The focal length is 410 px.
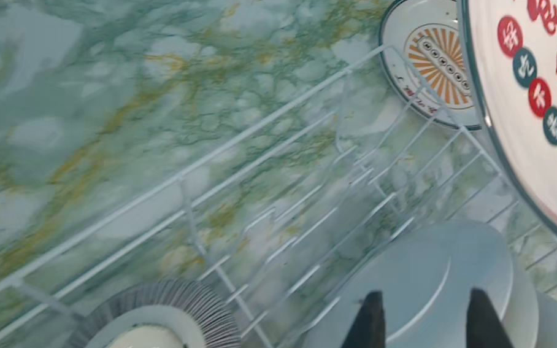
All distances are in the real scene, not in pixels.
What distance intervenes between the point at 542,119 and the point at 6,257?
1.269ft

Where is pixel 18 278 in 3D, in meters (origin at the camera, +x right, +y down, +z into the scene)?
(-0.169, 0.060, 0.391)

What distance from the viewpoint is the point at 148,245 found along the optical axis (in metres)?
0.409

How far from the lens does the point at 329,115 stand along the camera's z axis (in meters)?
0.455

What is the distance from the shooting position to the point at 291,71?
1.549 feet

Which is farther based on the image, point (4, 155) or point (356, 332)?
point (4, 155)

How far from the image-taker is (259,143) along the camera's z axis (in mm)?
444

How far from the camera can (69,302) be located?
0.394m

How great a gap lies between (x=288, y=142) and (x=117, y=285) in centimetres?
16.5

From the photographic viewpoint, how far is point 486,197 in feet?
1.466

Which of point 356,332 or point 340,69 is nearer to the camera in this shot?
point 356,332

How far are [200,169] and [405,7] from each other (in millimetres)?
300

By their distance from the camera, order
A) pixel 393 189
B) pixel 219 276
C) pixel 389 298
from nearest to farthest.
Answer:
1. pixel 389 298
2. pixel 219 276
3. pixel 393 189

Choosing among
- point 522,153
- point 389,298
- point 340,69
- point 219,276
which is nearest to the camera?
point 522,153

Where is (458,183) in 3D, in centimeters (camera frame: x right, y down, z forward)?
(20.1, 1.6, 45.0)

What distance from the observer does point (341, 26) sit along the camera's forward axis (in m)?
0.500

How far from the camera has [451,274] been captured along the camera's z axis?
281 millimetres

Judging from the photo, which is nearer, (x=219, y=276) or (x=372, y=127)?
(x=219, y=276)

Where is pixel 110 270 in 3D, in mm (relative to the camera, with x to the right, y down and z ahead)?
(-118, 62, 401)

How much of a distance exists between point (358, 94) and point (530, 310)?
28.4cm

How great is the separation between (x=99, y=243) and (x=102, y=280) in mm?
26

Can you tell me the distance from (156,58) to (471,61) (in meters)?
0.383

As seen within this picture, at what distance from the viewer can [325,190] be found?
0.435m
